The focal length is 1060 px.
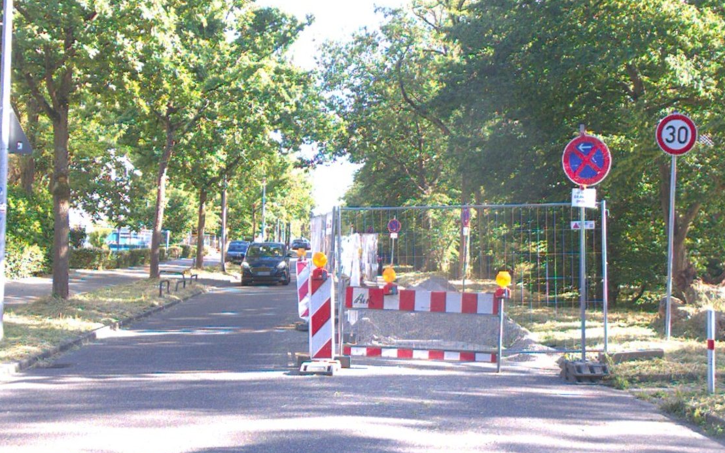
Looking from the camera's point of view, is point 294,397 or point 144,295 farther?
point 144,295

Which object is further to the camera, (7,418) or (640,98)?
(640,98)

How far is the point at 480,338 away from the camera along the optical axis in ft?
58.8

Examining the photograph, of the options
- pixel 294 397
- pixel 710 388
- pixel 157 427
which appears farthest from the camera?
pixel 710 388

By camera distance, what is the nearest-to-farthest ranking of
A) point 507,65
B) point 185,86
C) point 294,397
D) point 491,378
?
point 294,397
point 491,378
point 507,65
point 185,86

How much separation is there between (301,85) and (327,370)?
27.6 meters

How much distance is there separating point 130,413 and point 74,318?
10.8 m

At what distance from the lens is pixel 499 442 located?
843cm

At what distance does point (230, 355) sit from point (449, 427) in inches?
260

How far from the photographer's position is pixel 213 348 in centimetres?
1627

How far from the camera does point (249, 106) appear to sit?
3811cm

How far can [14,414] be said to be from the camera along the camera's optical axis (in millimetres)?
9818

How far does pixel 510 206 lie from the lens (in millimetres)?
27908

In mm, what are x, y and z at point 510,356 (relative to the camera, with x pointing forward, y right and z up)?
(15243, 2115, -1784)

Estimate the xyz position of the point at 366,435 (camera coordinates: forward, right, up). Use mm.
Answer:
(8594, 32, -1623)

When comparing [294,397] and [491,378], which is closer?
[294,397]

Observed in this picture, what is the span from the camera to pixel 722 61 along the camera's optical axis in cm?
2150

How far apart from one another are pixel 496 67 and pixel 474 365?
8950 mm

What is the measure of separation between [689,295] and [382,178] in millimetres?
45131

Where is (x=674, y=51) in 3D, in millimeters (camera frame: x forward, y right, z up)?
(20385, 5938, 3172)

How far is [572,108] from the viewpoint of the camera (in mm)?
24976

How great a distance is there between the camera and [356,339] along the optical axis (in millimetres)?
16972

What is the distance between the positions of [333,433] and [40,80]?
18598 mm
